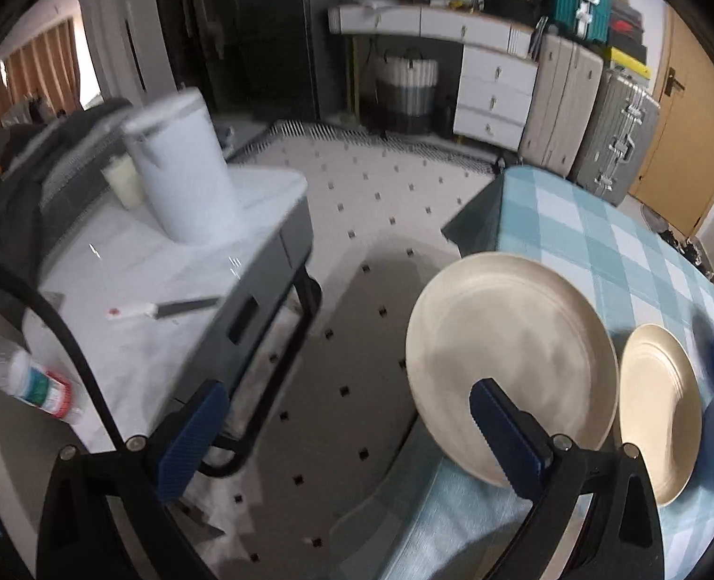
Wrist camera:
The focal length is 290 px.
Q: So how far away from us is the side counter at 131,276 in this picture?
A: 37.2 centimeters
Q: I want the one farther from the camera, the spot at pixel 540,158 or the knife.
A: the spot at pixel 540,158
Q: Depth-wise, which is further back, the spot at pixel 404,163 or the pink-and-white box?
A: no pink-and-white box in this image
